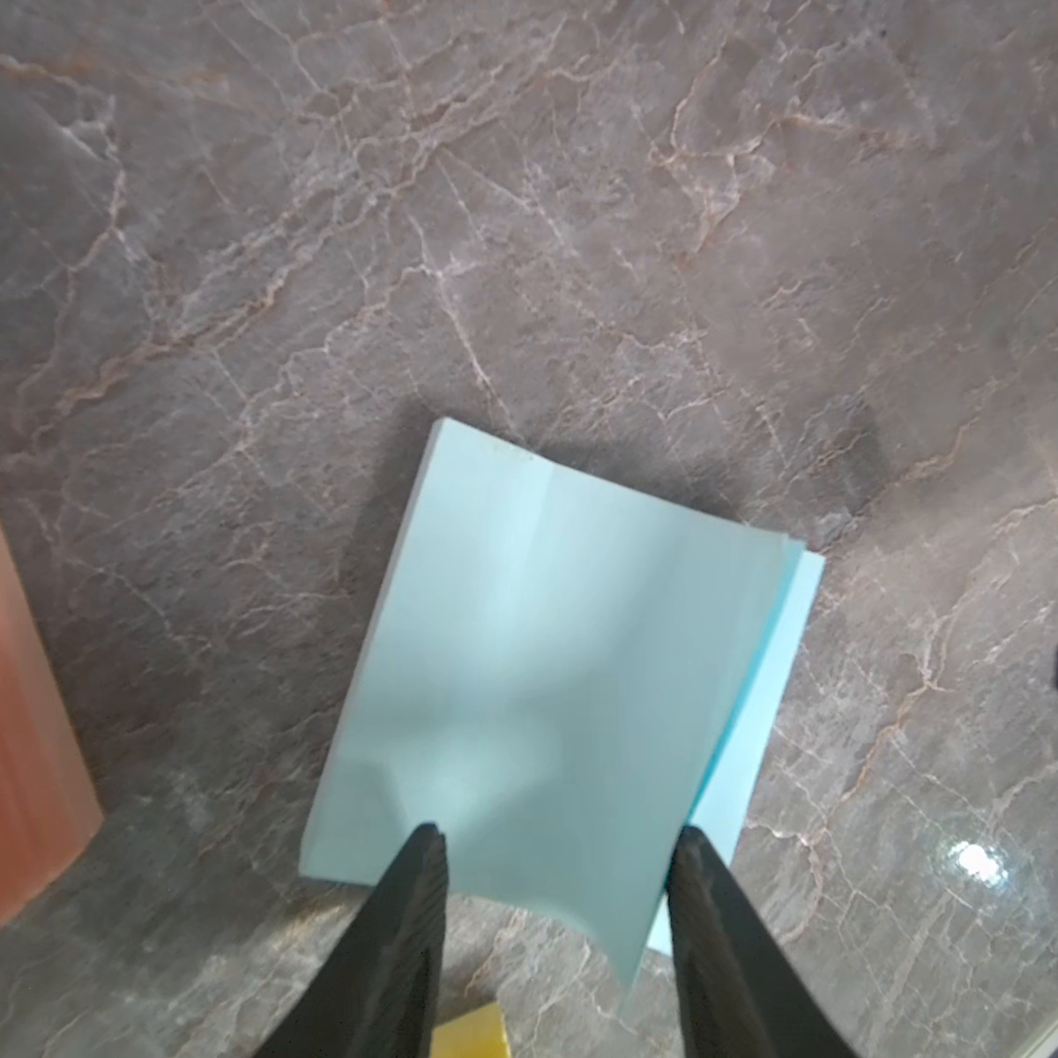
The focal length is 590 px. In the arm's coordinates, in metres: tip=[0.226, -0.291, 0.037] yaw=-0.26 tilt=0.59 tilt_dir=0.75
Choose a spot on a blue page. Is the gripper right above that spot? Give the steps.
Blue page: pixel (560, 659)
Going straight down, the gripper lands at: (518, 813)
Error right in the picture ≈ 0.008 m
Error up in the picture ≈ 0.027 m
Picture right, in the arm's axes = (cos(yaw), sin(yaw)) = (cos(-0.26), sin(-0.26)) = (0.966, -0.257)
Picture up, in the arm's axes = (-sin(yaw), cos(yaw)) = (0.257, 0.966)
Move = error right × picture right + error up × picture up = 0.008 × (0.966, -0.257) + 0.027 × (0.257, 0.966) = (0.015, 0.024) m
New position = tip + move = (0.226, -0.291) + (0.015, 0.024) = (0.241, -0.267) m
Distance to move = √(0.015² + 0.024²) = 0.028 m
Lined up (within 0.02 m)? 0.028 ≥ 0.02, so no
